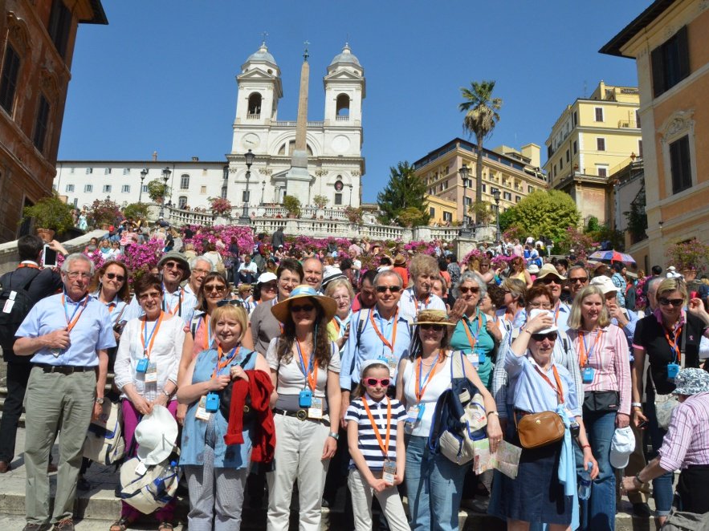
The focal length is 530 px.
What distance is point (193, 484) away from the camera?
3998 mm

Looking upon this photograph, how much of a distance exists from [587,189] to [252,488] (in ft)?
153

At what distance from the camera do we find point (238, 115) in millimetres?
74110

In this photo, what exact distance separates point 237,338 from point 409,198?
5617cm

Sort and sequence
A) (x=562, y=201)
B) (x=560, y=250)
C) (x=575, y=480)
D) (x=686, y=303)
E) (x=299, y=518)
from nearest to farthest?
(x=575, y=480), (x=299, y=518), (x=686, y=303), (x=560, y=250), (x=562, y=201)

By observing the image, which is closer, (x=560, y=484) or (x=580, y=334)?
(x=560, y=484)

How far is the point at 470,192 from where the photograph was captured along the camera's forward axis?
77.1 meters

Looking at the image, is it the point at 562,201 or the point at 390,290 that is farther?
the point at 562,201

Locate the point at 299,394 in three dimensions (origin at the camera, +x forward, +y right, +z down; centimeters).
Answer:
(417, -44, 102)

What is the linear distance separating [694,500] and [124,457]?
451cm

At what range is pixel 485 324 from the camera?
5308 millimetres

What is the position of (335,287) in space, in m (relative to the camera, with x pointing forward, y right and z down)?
(5.75, -0.21, 0.24)

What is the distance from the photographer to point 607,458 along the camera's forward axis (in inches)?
169

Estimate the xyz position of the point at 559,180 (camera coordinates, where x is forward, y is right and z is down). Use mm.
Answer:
(56875, 22099, -9153)

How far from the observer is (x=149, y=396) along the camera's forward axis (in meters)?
4.63

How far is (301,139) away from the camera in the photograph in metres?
59.2

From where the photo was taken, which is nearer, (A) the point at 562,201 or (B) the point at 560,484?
(B) the point at 560,484

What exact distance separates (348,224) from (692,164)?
21132mm

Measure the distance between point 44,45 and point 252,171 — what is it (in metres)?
50.8

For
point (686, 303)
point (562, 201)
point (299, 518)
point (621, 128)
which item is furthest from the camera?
point (621, 128)

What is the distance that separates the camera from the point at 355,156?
7138 cm

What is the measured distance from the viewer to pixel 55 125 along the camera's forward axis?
72.0ft

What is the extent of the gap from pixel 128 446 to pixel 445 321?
297 cm
